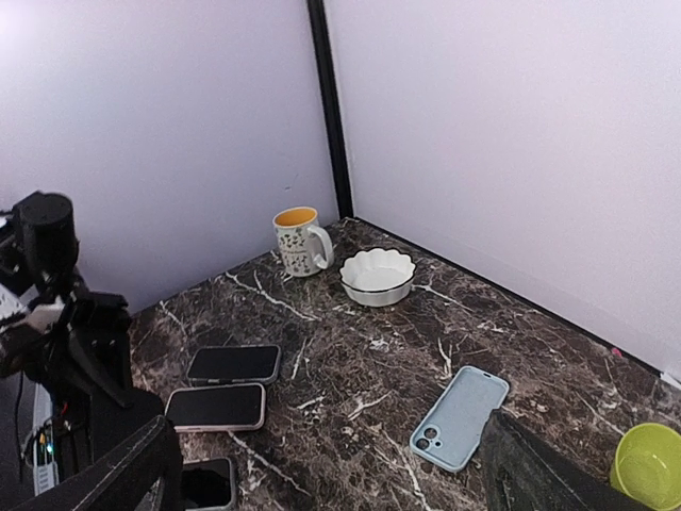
With the black phone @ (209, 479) as the goal, is the required motion of the light blue soft phone case @ (445, 439) to the left or to the right in the image? Answer in JSON. -> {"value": "left"}
Moving the gripper 10 cm ahead, are its fingertips carried past the black phone? Answer in JSON. -> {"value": false}
